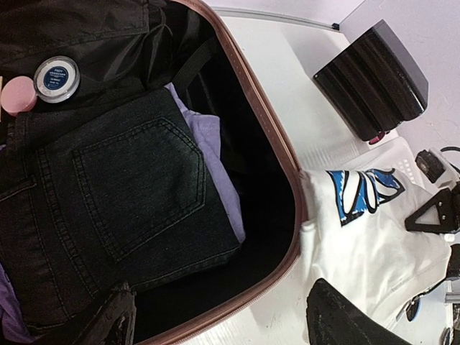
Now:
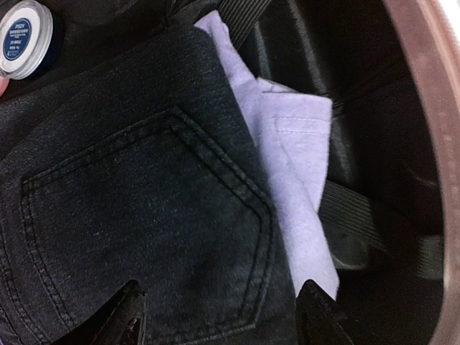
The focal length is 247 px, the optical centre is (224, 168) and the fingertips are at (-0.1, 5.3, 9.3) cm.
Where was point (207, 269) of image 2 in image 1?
[179, 177]
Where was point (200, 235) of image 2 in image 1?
[175, 163]
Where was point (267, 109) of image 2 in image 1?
[194, 120]
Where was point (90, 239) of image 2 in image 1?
[121, 173]
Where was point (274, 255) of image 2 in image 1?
[206, 169]
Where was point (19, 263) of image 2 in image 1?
[67, 195]
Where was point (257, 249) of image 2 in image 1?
[199, 165]
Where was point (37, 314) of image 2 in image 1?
[76, 230]
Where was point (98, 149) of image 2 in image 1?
[125, 133]
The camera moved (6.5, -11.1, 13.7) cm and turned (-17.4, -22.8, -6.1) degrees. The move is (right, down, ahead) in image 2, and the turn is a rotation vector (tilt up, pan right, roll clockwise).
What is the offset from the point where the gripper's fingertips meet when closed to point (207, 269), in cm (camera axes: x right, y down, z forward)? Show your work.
In image 1: (179, 177)
Lens distortion: small
Without the rotation = (179, 177) rotated by (17.4, 22.8, 6.1) degrees = (283, 100)
Parallax in y = 100 − 269 = -169 px
Pixels from centre = 100 − 168 = -68 px
Depth = (focal length × move down − pixels from centre × move ahead) ÷ parallax = (247 × (-11.1) − (-68) × 13.7) ÷ (-169) = (-2741.7 − (-931.6)) ÷ (-169) = -1810.1 ÷ (-169) = 10.7 cm
Right of the camera ≈ -0.8 cm
Down from the camera ≈ 4.6 cm
Offset = (right, down, depth) − fingertips = (-0.8, 4.6, 10.7) − (-0.1, 5.3, 9.3) = (-0.7, -0.7, 1.4) cm
Is that point where the fingertips would close? no
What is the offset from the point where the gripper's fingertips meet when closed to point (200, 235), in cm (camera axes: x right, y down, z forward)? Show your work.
In image 1: (175, 163)
Lens distortion: small
Without the rotation = (175, 163) rotated by (17.4, 22.8, 6.1) degrees = (280, 84)
Parallax in y = 84 − 235 = -151 px
Pixels from centre = 84 − 168 = -84 px
Depth = (focal length × move down − pixels from centre × move ahead) ÷ parallax = (247 × (-11.1) − (-84) × 13.7) ÷ (-151) = (-2741.7 − (-1150.8)) ÷ (-151) = -1590.9 ÷ (-151) = 10.5 cm
Right of the camera = (x − centre x) × depth ÷ focal length = (200 − 224) × 10.5 ÷ 247 = -1.0 cm
Down from the camera = (y − centre y) × depth ÷ focal length = (235 − 168) × 10.5 ÷ 247 = 2.8 cm
Offset = (right, down, depth) − fingertips = (-1.0, 2.8, 10.5) − (-0.1, 5.3, 9.3) = (-0.9, -2.5, 1.2) cm
Is that point where the fingertips would close? no
